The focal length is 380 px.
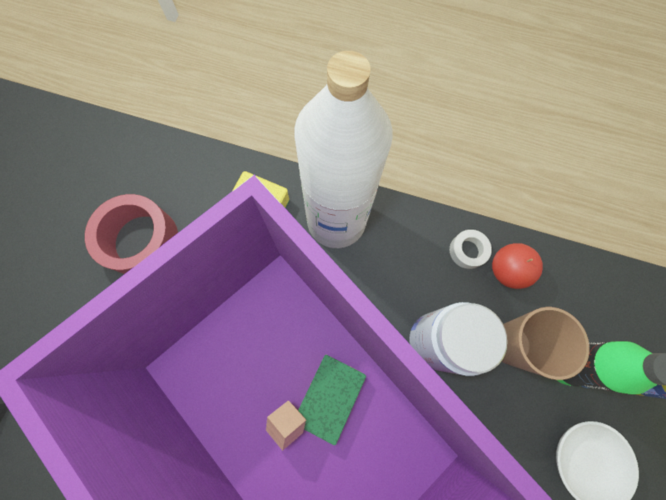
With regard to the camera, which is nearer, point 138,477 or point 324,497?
point 138,477

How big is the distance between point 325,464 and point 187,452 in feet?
0.547

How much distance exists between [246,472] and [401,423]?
204 mm

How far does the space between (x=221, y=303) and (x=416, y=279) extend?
0.277 meters

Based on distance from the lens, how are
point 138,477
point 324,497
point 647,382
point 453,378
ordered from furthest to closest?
point 453,378 > point 324,497 > point 647,382 > point 138,477

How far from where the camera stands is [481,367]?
0.379 metres

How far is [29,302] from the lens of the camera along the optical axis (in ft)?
1.709

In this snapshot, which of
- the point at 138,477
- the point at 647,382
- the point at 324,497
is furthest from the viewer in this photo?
the point at 324,497

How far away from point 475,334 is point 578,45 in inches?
64.72

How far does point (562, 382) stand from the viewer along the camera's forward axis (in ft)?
1.649

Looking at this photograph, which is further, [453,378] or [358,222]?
[453,378]

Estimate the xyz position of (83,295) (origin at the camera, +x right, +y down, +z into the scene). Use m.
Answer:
(-0.349, 0.063, 0.525)

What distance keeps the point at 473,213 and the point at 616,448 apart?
35.1cm

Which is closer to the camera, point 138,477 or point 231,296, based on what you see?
point 138,477

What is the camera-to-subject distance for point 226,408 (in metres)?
0.487

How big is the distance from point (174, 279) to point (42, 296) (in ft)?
1.015

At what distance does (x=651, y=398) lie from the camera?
50.3cm

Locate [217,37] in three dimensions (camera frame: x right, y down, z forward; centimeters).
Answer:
(-45.1, -82.8, 146.7)

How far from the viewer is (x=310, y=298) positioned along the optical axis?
0.526 meters

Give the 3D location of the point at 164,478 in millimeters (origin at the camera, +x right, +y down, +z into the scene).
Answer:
(-161, 218, 358)

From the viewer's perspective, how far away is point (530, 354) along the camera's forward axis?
504 millimetres

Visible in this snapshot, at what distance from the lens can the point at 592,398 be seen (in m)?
0.502

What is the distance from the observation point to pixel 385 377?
501 millimetres
